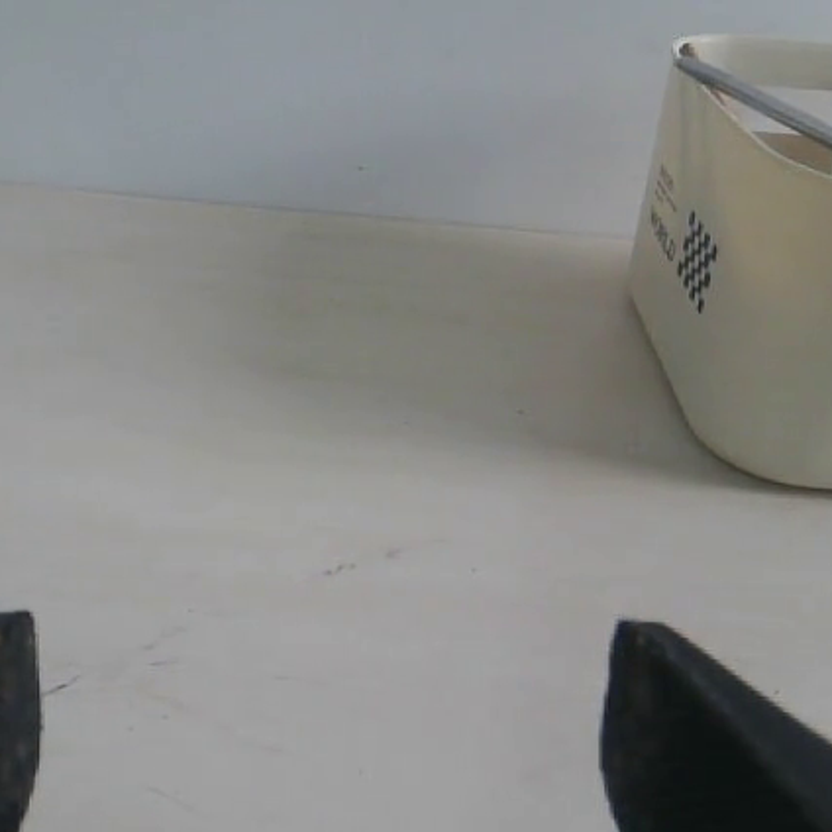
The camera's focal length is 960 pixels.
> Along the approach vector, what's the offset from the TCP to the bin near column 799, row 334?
Estimated 279 millimeters.
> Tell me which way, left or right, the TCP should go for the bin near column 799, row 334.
Right, judging by the image.
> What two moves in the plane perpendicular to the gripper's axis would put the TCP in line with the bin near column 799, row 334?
It's 189 millimeters right and 31 millimeters down in the gripper's frame.
